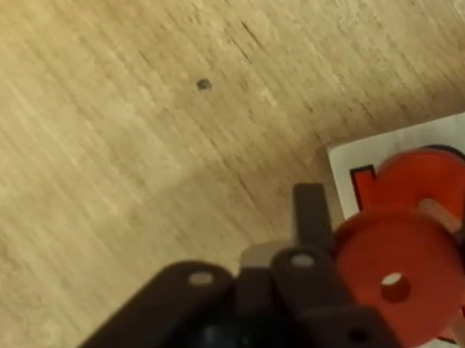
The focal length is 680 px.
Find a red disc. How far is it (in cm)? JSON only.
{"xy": [405, 279], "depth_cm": 15.9}
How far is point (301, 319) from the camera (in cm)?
10.1
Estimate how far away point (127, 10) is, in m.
0.236
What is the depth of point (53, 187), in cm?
24.4
